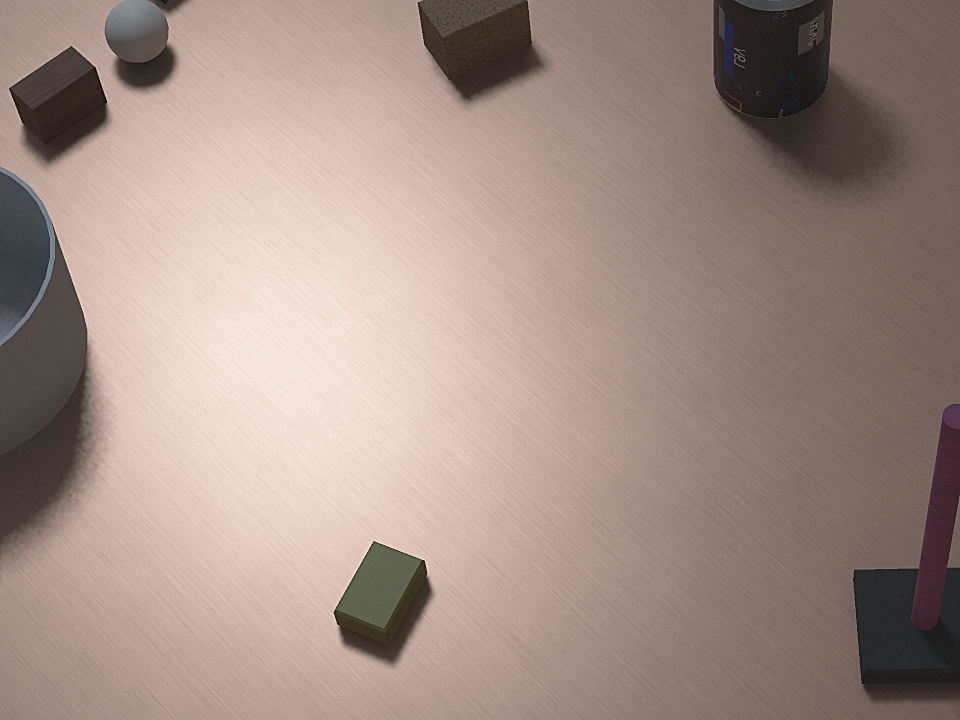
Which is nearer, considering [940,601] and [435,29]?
[940,601]

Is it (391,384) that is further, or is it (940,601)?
(391,384)

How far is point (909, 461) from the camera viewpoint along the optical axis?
131.1 centimetres

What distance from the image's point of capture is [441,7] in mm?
1484

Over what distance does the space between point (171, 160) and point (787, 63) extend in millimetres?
404

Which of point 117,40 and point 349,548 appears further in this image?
point 117,40

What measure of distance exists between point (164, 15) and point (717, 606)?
566mm

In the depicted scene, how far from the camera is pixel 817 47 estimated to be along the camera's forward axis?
1417 mm

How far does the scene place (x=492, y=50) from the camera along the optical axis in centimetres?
150.1

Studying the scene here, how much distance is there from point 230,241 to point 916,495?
46.0cm

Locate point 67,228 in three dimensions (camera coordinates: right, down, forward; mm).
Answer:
(-266, -85, 1461)

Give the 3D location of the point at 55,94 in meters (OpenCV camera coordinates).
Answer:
(-0.277, -0.173, 1.479)

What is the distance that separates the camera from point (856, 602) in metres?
1.25

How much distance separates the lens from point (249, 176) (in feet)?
4.83

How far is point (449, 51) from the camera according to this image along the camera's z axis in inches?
58.33

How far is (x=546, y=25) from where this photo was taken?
5.001 ft

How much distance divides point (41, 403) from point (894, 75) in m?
0.58
